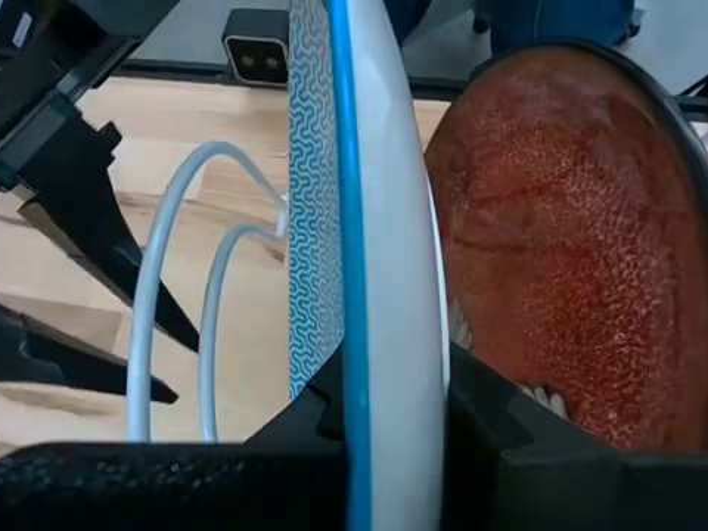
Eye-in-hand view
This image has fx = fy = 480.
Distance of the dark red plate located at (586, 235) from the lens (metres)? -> I'd say 0.146 m.
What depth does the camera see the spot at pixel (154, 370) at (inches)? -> 12.1 in.
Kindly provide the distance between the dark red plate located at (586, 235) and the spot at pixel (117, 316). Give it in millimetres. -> Around 293 mm.
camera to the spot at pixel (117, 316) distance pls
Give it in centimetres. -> About 31.9 cm.
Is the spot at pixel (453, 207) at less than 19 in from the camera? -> yes
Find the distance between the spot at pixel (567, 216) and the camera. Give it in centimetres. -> About 15.5 cm from the camera.
